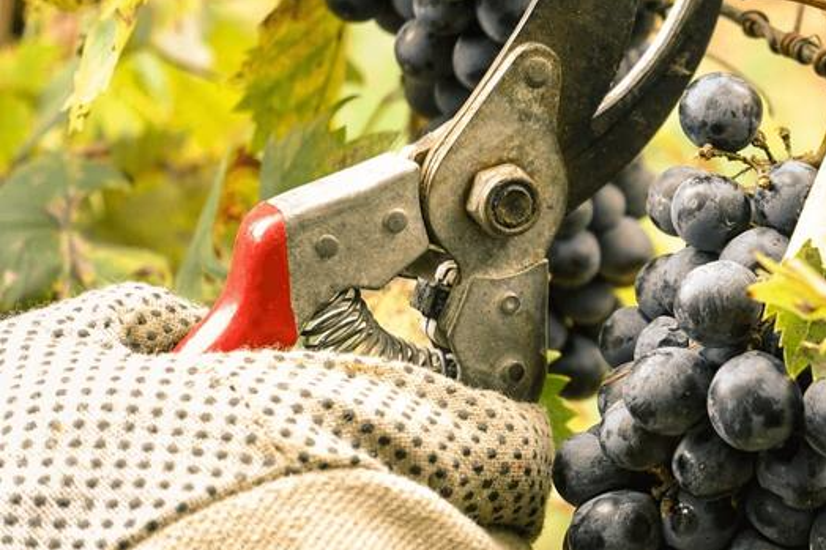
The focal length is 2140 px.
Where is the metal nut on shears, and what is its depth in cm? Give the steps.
Position in the image: (503, 200)
Endpoints: (481, 172), (525, 230)
Apparent size = √((525 − 481)² + (230 − 172)²) = 73 px
Actual size ≈ 1.4 cm
Distance = focal length × actual size ÷ apparent size = 2140 × 1.4 ÷ 73 = 41.0 cm
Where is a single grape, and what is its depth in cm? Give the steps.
Position in the image: (754, 402)
Endpoints: (736, 356), (770, 448)
Apparent size = √((770 − 736)² + (448 − 356)²) = 98 px
Actual size ≈ 1.7 cm
Distance = focal length × actual size ÷ apparent size = 2140 × 1.7 ÷ 98 = 37.1 cm
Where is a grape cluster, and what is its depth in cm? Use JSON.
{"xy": [776, 438], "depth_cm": 37.0}
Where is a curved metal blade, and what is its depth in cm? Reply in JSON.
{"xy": [587, 0], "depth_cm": 42.7}
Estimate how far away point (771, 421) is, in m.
0.368
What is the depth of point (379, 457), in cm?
39.3
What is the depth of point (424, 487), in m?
0.394
